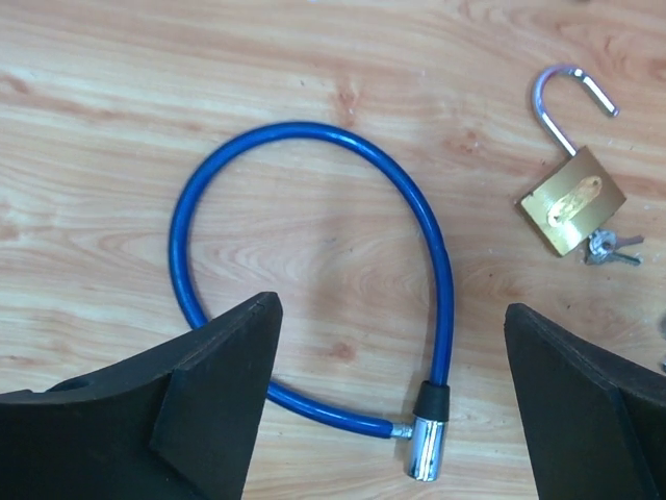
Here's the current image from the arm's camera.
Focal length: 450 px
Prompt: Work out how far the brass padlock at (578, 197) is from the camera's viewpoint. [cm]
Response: roughly 31.3 cm

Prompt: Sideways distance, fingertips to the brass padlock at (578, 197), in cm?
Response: right: 12.7 cm

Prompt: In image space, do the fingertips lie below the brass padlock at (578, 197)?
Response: yes

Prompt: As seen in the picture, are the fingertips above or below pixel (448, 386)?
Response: above

